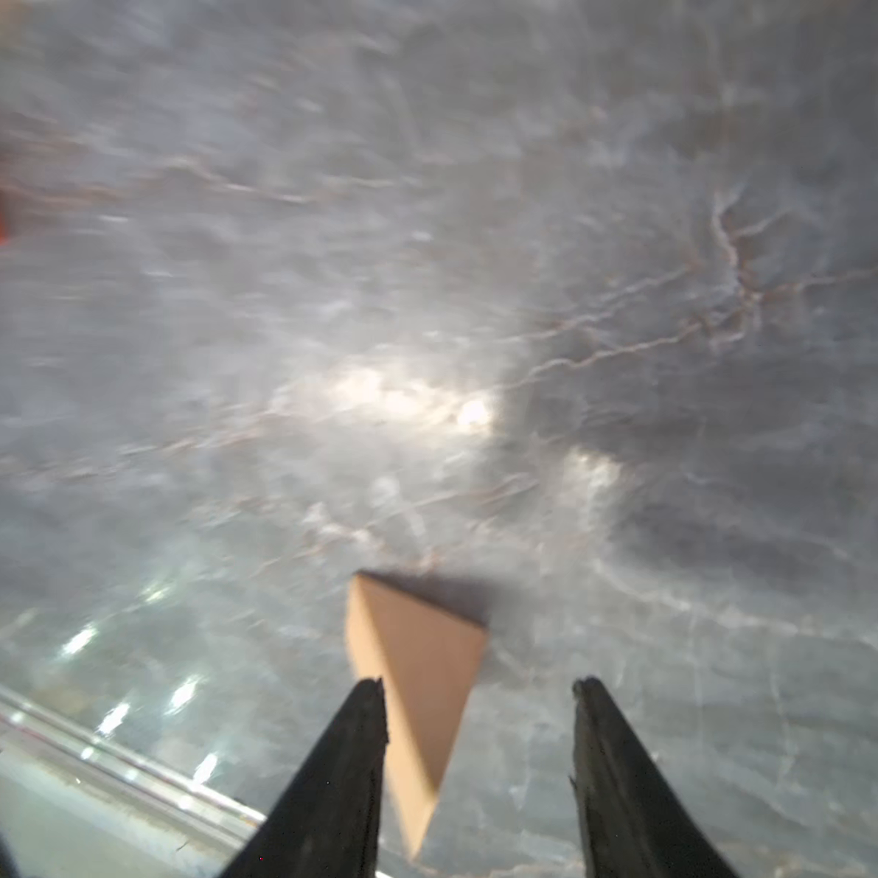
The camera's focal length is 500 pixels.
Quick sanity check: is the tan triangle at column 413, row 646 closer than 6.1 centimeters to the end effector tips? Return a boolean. true
